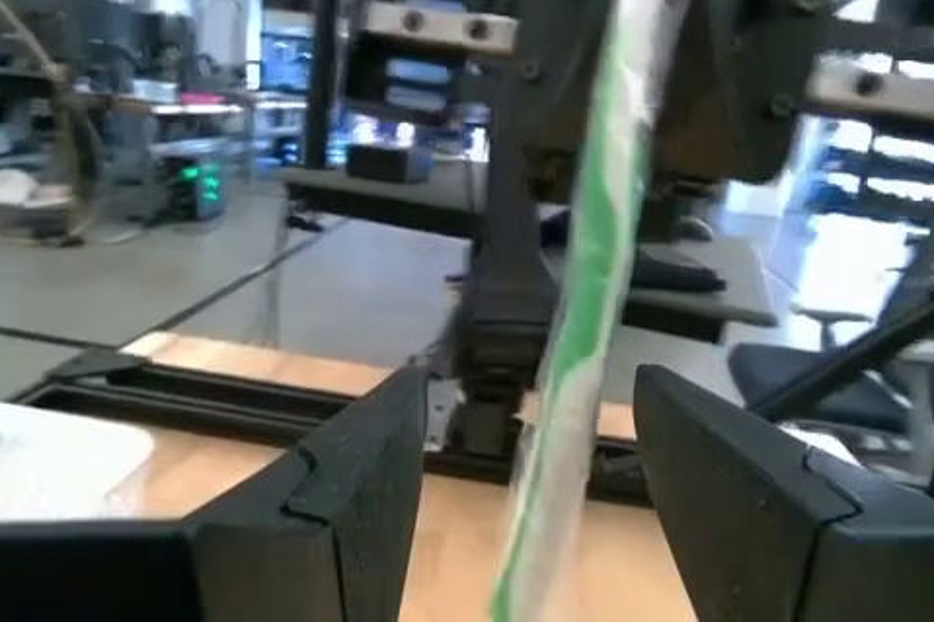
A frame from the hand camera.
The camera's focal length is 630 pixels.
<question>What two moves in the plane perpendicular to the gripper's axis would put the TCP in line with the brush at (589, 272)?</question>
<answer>right by 0.9 cm / up by 2.2 cm</answer>
